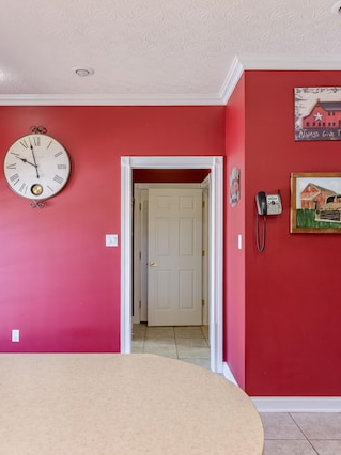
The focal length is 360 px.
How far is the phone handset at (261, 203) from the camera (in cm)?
245.5
